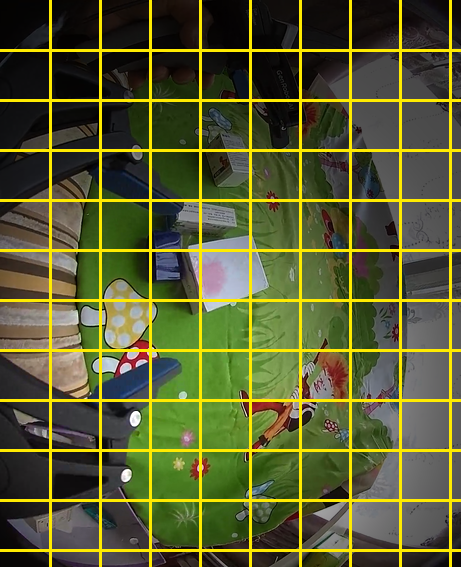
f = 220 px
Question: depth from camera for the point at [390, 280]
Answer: 449 mm

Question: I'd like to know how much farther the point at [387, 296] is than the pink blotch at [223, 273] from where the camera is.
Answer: 227 mm

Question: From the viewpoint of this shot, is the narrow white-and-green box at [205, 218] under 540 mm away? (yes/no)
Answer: Yes

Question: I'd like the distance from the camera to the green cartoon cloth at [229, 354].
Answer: 250 mm

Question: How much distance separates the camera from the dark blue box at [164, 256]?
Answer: 194 mm

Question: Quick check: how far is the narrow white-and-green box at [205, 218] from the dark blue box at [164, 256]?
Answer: 59 mm

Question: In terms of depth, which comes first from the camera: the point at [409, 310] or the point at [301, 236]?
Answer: The point at [301, 236]

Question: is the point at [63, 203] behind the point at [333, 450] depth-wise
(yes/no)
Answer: No

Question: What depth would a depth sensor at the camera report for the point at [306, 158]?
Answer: 437 mm

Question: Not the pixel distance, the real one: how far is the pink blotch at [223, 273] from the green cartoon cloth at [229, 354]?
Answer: 99 mm

